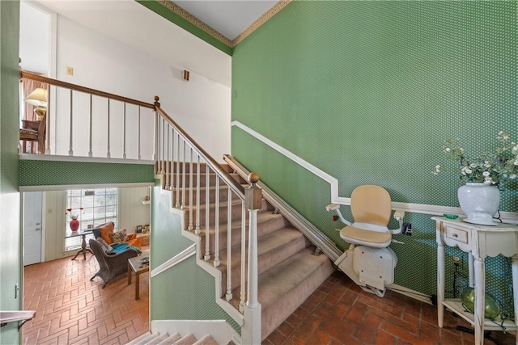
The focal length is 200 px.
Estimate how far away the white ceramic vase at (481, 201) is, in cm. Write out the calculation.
Edge pixels: (457, 197), (500, 197)
Actual span: about 30.5 cm
Span in the image = 500 - 457 = 43 px
Distance = focal length * actual span / span in the image = 200 * 30.5 / 43 = 141.9 cm
